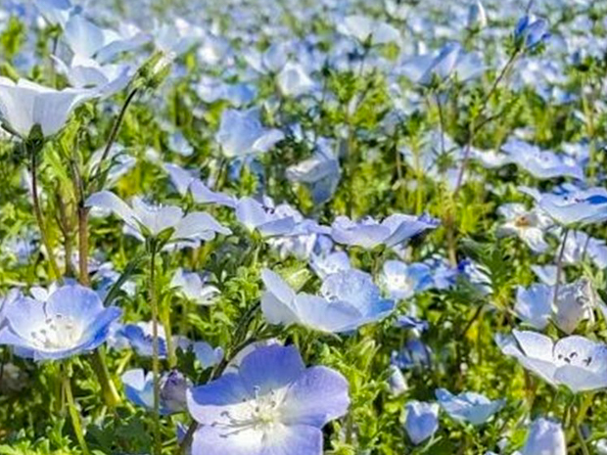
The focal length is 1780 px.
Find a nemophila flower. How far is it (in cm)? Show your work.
Location: (265, 415)
Opposite edges: (193, 444), (346, 382)
Size in pixels = √((346 − 193)² + (444 − 382)²) = 165 px
True size ≈ 3.4 cm
Depth = focal length × true size ÷ size in pixels = 1780 × 3.4 ÷ 165 = 36.7 cm
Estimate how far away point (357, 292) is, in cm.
39.0
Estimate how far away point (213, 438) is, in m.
0.37
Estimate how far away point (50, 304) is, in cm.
40.9
